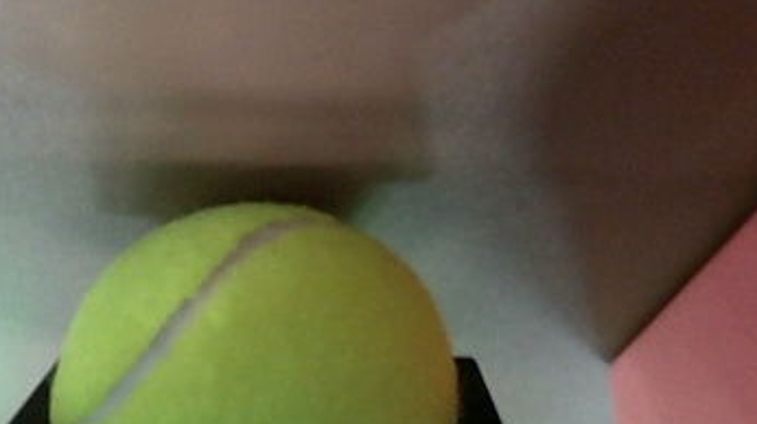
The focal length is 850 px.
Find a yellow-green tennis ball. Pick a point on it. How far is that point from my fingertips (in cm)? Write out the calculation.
Where the fingertips would meet: at (273, 394), depth: about 16.4 cm
Yellow-green tennis ball: at (252, 387), depth: about 11.5 cm
Ahead = object depth - fingertip depth = 11.5 - 16.4 = -4.9 cm
Right of the fingertips: about 0.0 cm
Down from the fingertips: about -1.9 cm
Distance = sqrt(ahead^2 + right^2 + down^2) = sqrt((-4.9)^2 + 0.0^2 + (-1.9)^2) = 5.3 cm
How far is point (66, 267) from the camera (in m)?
0.161
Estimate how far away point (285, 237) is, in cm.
12.8
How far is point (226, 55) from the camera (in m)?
0.116
